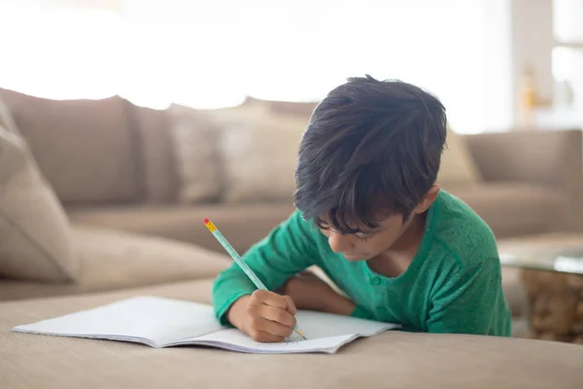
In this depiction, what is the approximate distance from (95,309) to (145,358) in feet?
1.10

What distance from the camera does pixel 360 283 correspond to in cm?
112

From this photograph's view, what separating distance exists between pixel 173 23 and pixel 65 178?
1491 millimetres

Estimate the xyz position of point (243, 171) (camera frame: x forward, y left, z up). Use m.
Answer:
(2.69, 0.18, 0.08)

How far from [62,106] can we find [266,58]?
1.65 metres

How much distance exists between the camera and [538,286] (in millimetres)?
1693

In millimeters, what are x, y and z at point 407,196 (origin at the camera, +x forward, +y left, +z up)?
(884, -141, -3)

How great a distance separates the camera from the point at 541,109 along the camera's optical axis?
4.93 m

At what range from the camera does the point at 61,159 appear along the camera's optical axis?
254 cm

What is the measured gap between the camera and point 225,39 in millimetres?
3930

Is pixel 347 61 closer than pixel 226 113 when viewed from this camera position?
No

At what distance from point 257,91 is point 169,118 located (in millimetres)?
1295

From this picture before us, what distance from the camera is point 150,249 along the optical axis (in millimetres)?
1737

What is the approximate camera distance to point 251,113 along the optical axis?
2.87 metres

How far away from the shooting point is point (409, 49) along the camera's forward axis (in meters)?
4.59

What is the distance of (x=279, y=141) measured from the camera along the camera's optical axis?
275cm

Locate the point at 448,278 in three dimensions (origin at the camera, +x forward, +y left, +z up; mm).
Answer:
(1003, -216, -116)

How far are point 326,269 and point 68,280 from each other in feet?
1.89

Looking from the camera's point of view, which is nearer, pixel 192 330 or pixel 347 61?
pixel 192 330

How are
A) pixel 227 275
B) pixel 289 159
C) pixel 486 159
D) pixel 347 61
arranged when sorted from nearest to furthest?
1. pixel 227 275
2. pixel 289 159
3. pixel 486 159
4. pixel 347 61

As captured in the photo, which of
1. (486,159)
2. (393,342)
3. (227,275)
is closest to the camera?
(393,342)

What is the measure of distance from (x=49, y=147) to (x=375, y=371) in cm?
203

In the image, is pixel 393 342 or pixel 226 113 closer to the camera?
pixel 393 342
